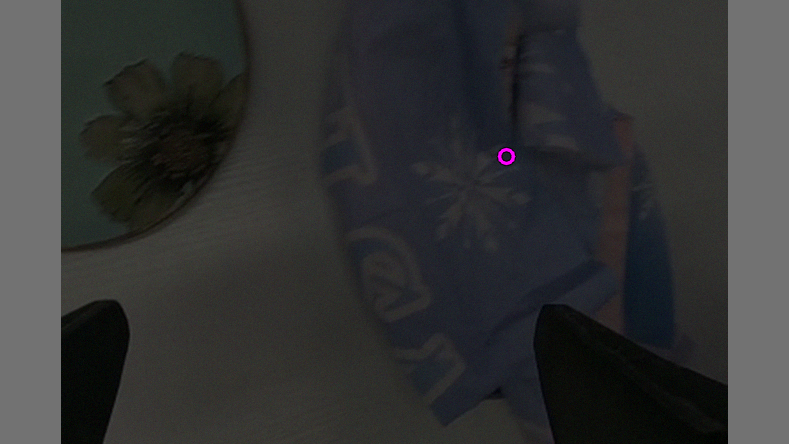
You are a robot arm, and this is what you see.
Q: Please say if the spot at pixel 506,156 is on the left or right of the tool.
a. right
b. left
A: a.
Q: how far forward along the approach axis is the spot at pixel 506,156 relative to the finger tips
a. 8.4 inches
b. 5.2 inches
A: a.
